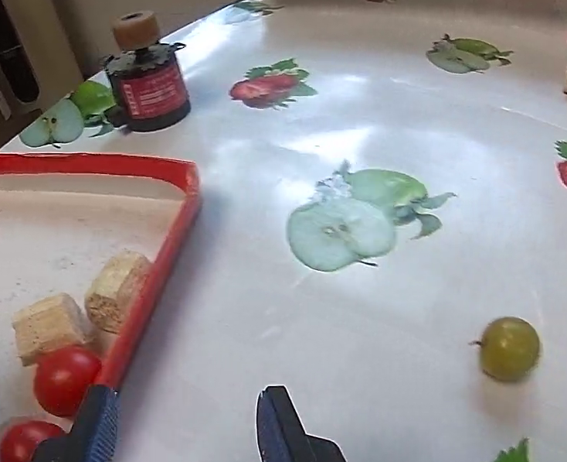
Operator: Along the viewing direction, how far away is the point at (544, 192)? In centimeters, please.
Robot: 26.7 centimeters or so.
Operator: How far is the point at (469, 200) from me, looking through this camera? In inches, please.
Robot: 10.5 inches from the camera.
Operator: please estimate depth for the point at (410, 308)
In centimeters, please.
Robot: Estimated at 21.7 centimeters.
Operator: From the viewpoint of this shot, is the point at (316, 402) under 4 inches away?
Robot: no
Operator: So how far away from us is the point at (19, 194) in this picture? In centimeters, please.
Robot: The depth is 30.1 centimeters.
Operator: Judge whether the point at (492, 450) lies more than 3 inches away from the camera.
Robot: yes
